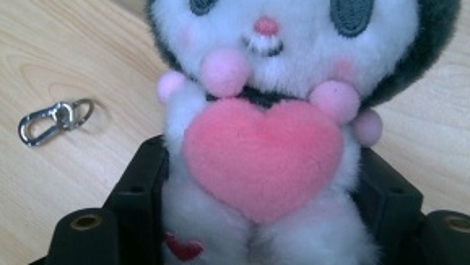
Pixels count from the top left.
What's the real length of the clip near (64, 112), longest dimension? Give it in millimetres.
~61 millimetres
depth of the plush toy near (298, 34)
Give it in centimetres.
~7.5 centimetres
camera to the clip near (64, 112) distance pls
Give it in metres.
~0.253 metres
